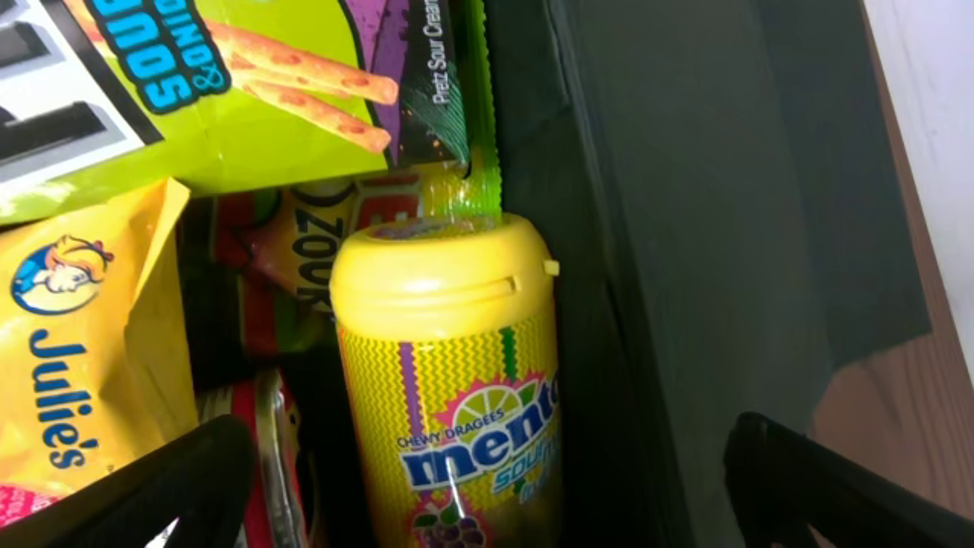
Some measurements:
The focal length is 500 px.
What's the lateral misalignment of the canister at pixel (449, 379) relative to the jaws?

Left by 0.3 in

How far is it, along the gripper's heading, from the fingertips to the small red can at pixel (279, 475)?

Around 0.2 in

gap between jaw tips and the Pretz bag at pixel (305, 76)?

Around 3.2 in

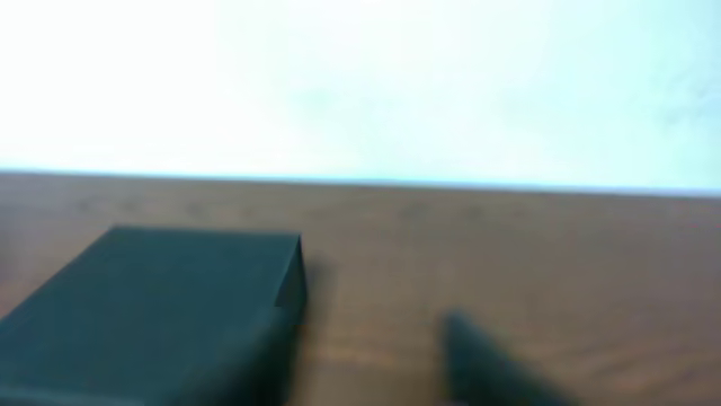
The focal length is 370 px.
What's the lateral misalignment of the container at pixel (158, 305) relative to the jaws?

Left by 6.3 in

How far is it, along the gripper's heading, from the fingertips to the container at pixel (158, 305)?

Around 6.1 in

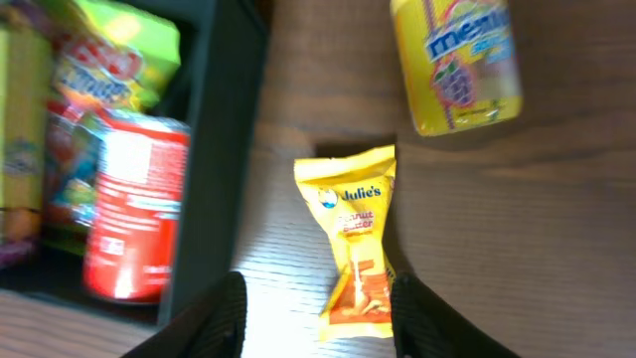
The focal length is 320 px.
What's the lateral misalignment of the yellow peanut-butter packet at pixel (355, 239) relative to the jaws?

Right by 1.0 in

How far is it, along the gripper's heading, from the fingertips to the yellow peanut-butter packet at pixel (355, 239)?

Around 3.7 in

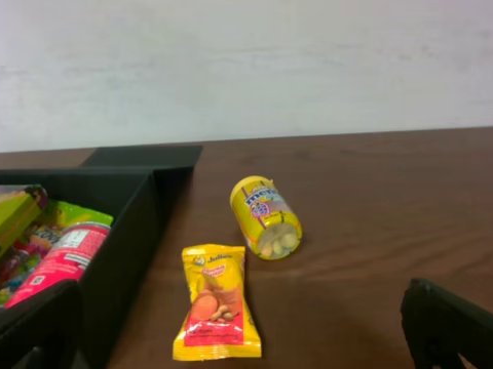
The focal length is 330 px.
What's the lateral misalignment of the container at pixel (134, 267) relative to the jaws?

Left by 3.9 in

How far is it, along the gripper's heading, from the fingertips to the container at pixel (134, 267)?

Around 7.1 in

